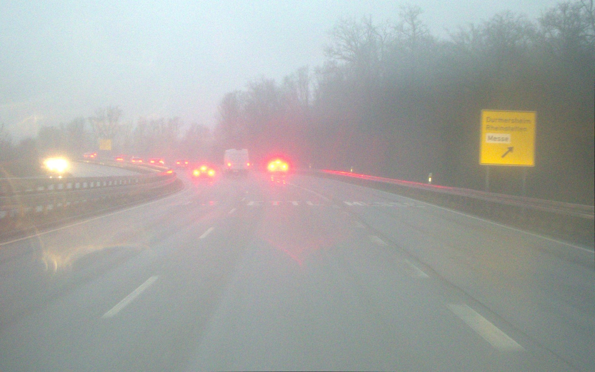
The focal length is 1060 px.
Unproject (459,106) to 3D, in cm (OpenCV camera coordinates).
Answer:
(673, -308, 4369)

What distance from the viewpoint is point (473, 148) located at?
4370cm

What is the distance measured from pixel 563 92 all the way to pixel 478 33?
13.7 feet

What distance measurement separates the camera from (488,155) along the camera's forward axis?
43500 mm

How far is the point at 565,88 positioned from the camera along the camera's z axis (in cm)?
4301

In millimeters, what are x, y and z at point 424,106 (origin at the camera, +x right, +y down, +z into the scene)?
(5323, -3099, 43968)

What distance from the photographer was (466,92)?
143 ft

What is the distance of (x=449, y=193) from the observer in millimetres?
44001

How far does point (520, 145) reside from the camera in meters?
43.4

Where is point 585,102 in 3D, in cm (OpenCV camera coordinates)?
(1171, -321, 4287)

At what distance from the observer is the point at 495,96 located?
4348cm

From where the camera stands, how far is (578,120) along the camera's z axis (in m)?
43.0

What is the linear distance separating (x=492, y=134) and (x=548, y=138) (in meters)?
2.29

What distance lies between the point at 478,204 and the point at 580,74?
6637mm

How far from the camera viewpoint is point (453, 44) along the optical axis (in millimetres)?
43643

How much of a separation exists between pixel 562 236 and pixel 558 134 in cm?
413

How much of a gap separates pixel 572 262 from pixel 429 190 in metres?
6.45

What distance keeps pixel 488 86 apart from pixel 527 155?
3.26 metres
